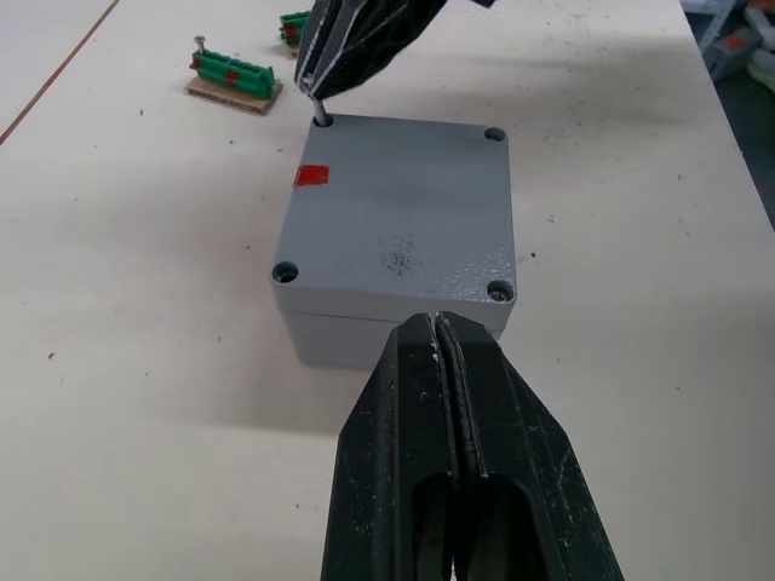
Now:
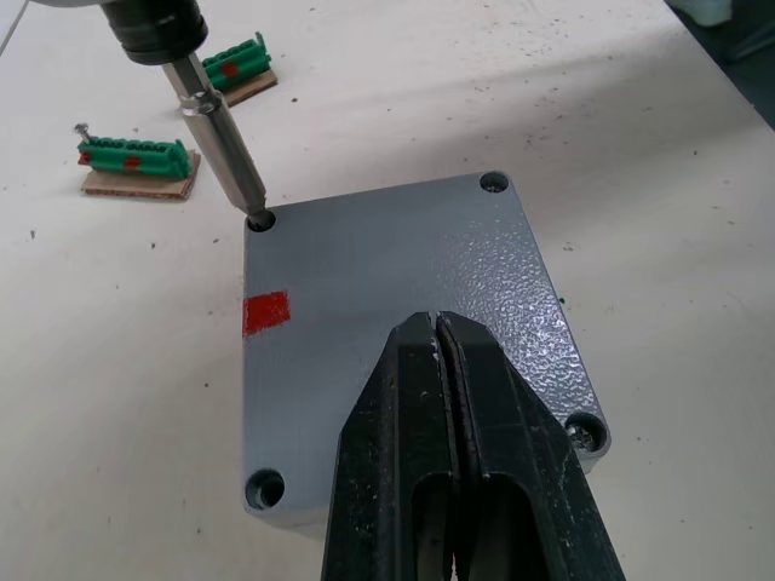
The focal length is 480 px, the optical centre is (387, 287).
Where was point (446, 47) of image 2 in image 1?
[504, 48]
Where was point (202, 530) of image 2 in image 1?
[223, 336]
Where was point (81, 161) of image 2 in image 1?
[192, 66]
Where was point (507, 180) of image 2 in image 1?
[504, 136]
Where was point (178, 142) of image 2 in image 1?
[270, 68]
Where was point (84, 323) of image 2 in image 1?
[168, 183]
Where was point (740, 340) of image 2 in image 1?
[659, 315]
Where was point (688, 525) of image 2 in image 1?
[570, 420]
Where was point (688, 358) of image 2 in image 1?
[614, 317]
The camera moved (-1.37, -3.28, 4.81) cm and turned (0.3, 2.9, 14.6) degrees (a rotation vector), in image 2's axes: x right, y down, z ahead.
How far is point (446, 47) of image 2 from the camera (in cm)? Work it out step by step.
Same point in image 1: (504, 48)
Lens distortion: small
Without the rotation = (504, 48) rotated by (-0.3, -2.9, -14.6) degrees = (416, 34)
Disparity in x = 416 - 446 = -30 px
Pixels from centre = 416 - 387 = 29 px
Depth = (focal length · move right - pixels from centre · move ahead) / disparity = (480 · (-1.37) - 29 · 4.81) / (-30) = (-657.6 - 139.49) / (-30) = -797.09 / (-30) = 26.6 cm
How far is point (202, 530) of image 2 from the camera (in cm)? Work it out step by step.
Same point in image 1: (223, 336)
Lens distortion: small
Without the rotation = (223, 336) rotated by (-0.3, -2.9, -14.6) degrees = (214, 383)
Disparity in y = 383 - 530 = -147 px
Pixels from centre = 383 - 287 = 96 px
Depth = (focal length · move down - pixels from centre · move ahead) / disparity = (480 · (-3.28) - 96 · 4.81) / (-147) = (-1574.4 - 461.76) / (-147) = -2036.16 / (-147) = 13.9 cm
